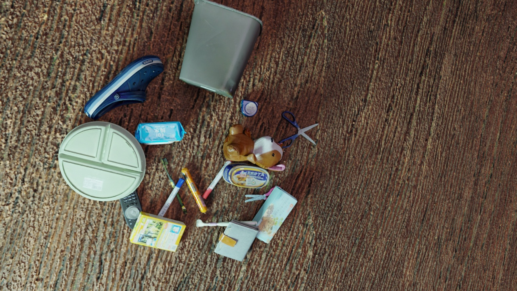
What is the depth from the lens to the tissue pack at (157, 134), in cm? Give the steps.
Edges: (134, 135), (185, 132)
Real size across the line of sight ~ 14.6 cm
Size in pixels = sqrt((185 - 134)**2 + (135 - 132)**2) = 51 px
Focal length ~ 370 px
Distance from the camera = focal length * real size / size in pixels = 370 * 14.6 / 51 = 105.9 cm
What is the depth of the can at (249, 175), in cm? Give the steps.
Edges: (223, 171), (269, 180)
Real size across the line of sight ~ 14.8 cm
Size in pixels = sqrt((269 - 223)**2 + (180 - 171)**2) = 47 px
Distance from the camera = focal length * real size / size in pixels = 370 * 14.8 / 47 = 116.5 cm
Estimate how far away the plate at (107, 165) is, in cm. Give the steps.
Edges: (58, 161), (145, 161)
Real size across the line of sight ~ 23.5 cm
Size in pixels = 145 - 58 = 87 px
Distance from the camera = focal length * real size / size in pixels = 370 * 23.5 / 87 = 99.9 cm
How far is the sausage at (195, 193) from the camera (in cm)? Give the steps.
Edges: (182, 167), (205, 212)
Real size across the line of sight ~ 15.4 cm
Size in pixels = sqrt((205 - 182)**2 + (212 - 167)**2) = 51 px
Distance from the camera = focal length * real size / size in pixels = 370 * 15.4 / 51 = 111.7 cm
